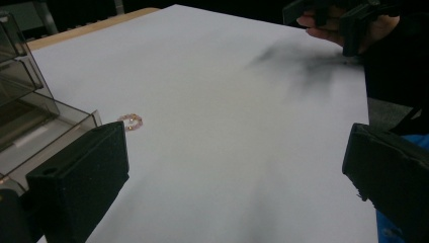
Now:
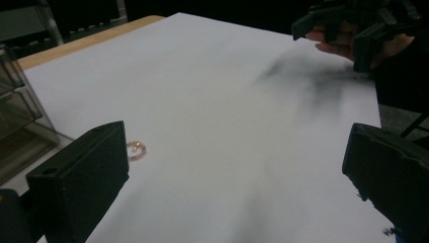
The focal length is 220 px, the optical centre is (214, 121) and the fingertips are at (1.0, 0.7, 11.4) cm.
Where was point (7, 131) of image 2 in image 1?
[5, 100]
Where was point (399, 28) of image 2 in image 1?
[382, 9]
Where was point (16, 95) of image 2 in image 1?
[18, 63]
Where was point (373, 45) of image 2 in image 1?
[359, 25]
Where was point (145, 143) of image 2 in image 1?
[141, 116]
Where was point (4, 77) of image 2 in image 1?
[6, 45]
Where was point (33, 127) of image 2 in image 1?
[33, 97]
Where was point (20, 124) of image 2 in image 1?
[18, 94]
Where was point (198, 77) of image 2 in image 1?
[193, 61]
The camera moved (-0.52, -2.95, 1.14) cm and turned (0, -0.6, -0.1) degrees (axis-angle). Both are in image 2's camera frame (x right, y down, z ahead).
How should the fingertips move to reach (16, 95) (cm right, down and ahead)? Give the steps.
In image 1: (18, 63)
Lens distortion: small
Corrected for the turn = (18, 63) rotated by (0, 0.6, 0.1) degrees = (22, 63)
Parallax in y = 63 - 95 = -32 px
Pixels from centre = 63 - 121 = -58 px
Depth = (focal length * move down - pixels from centre * move ahead) / parallax = (220 * (-2.95) - (-58) * 1.14) / (-32) = (-649 - (-66.12)) / (-32) = -582.88 / (-32) = 18.2 cm
Right of the camera = (x - centre x) * depth / focal length = (16 - 214) * 18.2 / 220 = -16.4 cm
Down from the camera = (y - centre y) * depth / focal length = (95 - 121) * 18.2 / 220 = -2.2 cm
Offset = (right, down, depth) - fingertips = (-16.4, -2.2, 18.2) - (1.0, 0.7, 11.4) = (-17.4, -2.9, 6.8) cm
Is that point where the fingertips would close? no
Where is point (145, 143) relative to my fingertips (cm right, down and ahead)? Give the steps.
In image 1: (141, 116)
Lens distortion: small
Corrected for the turn = (141, 116) rotated by (0, 0.6, 0.1) degrees = (144, 116)
Parallax in y = 116 - 143 = -27 px
Pixels from centre = 116 - 121 = -5 px
Depth = (focal length * move down - pixels from centre * move ahead) / parallax = (220 * (-2.95) - (-5) * 1.14) / (-27) = (-649 - (-5.7)) / (-27) = -643.3 / (-27) = 23.8 cm
Right of the camera = (x - centre x) * depth / focal length = (145 - 214) * 23.8 / 220 = -7.5 cm
Down from the camera = (y - centre y) * depth / focal length = (143 - 121) * 23.8 / 220 = 2.4 cm
Offset = (right, down, depth) - fingertips = (-7.5, 2.4, 23.8) - (1.0, 0.7, 11.4) = (-8.5, 1.7, 12.4) cm
Is that point where the fingertips would close? no
